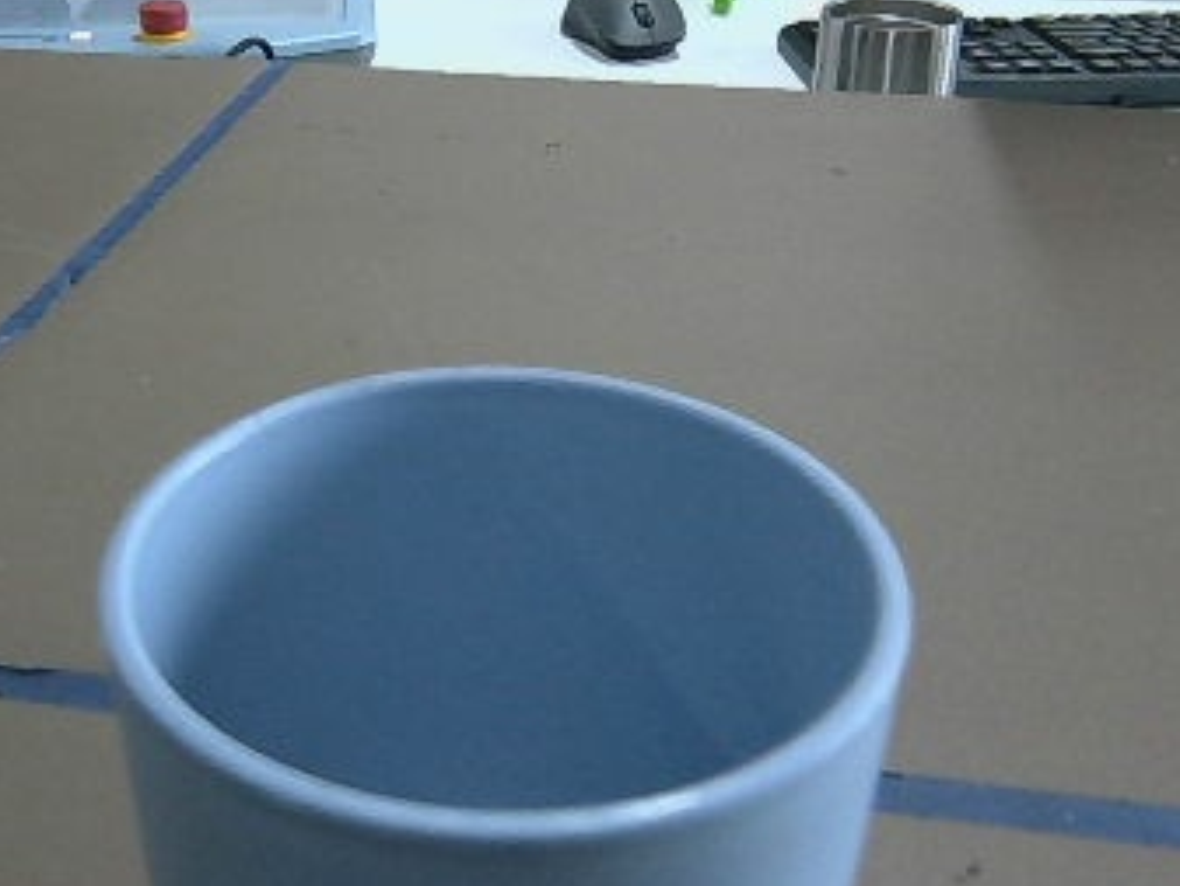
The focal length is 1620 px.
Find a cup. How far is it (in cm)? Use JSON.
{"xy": [509, 663], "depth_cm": 20.6}
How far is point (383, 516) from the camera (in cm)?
19.9
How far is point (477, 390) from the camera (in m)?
0.195
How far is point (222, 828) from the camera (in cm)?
14.2
